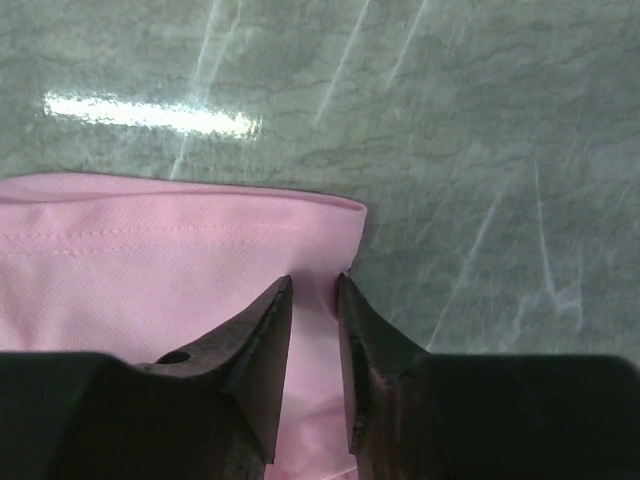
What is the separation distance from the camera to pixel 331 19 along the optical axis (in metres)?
0.12

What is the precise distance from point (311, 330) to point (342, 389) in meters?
0.03

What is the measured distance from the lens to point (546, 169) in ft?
0.44

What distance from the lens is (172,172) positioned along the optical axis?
5.59 inches

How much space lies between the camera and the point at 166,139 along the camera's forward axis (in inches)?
5.46

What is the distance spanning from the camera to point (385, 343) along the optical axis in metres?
0.08

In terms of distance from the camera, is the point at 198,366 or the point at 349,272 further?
the point at 349,272

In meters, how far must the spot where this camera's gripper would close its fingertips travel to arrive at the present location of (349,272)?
0.01

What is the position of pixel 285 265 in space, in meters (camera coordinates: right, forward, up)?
(-0.016, 0.149, -0.010)

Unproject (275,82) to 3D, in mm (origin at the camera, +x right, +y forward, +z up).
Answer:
(-18, 131, 52)

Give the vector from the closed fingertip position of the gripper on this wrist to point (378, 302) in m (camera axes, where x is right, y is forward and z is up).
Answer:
(0.025, 0.003, -0.006)

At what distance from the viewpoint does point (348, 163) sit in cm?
13.7

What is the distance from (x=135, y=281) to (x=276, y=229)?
0.195ft

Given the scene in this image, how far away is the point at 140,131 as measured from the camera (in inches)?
5.45

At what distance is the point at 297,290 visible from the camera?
0.15 metres

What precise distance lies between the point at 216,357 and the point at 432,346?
10.5cm

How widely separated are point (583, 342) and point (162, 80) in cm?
18.4

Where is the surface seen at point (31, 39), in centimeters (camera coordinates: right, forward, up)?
(-10.0, 13.2, 6.7)

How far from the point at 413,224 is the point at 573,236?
0.06m

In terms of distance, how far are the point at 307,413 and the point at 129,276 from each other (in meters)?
0.09

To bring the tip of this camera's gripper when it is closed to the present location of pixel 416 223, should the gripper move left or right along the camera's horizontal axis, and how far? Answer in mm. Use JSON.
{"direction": "right", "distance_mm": 37}

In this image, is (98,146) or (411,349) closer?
(411,349)

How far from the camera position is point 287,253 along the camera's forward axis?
14.8 centimetres

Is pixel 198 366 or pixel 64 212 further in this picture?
pixel 64 212

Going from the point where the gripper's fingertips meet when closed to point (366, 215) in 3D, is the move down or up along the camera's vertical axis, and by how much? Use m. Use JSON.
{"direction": "up", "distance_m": 0.027}
